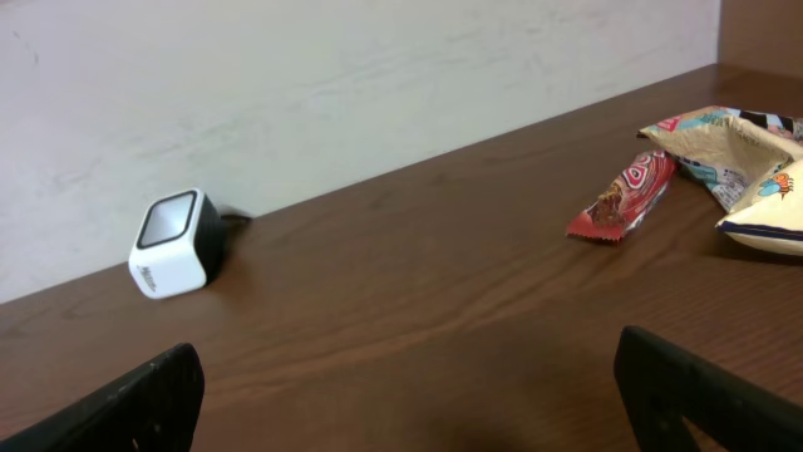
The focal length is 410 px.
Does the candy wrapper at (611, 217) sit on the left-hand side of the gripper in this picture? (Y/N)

N

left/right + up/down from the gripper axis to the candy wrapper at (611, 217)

18.1 centimeters right, 6.8 centimeters down

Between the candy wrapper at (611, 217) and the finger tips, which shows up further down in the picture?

The finger tips

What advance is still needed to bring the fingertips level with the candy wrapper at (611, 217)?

Approximately 24.8 centimeters

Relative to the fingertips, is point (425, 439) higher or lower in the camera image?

Lower

